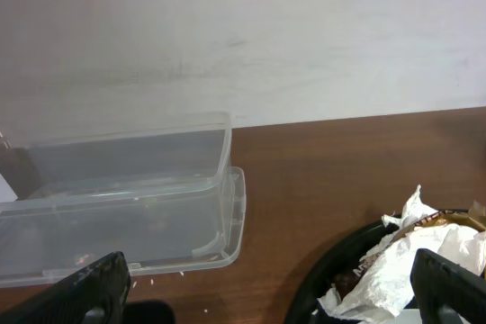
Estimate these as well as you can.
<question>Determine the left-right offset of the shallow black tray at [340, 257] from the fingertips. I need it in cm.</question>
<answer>Roughly 6.7 centimetres to the right.</answer>
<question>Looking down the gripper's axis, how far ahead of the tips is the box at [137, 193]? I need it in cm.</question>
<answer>About 14.6 centimetres, forward only.</answer>
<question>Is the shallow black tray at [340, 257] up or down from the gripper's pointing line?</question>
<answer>Shift down.</answer>
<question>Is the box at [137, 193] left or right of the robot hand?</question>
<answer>Left, I think.</answer>
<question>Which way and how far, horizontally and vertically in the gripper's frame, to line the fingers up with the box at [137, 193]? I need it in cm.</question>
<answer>Move 11.8 centimetres to the left and 6.3 centimetres down.</answer>
